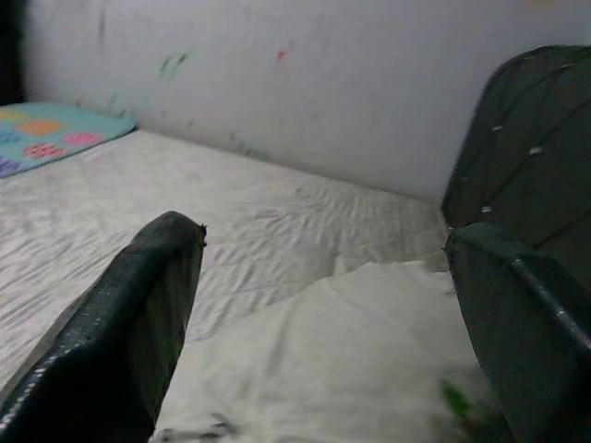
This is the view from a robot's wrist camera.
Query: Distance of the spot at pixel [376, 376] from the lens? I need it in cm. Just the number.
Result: 40
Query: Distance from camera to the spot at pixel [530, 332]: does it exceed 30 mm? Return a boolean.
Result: true
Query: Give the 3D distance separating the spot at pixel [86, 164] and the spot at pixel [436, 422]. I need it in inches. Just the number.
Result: 43
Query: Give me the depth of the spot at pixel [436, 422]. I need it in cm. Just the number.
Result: 38
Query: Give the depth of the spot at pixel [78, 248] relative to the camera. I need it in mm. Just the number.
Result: 736
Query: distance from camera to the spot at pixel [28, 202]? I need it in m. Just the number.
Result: 0.86
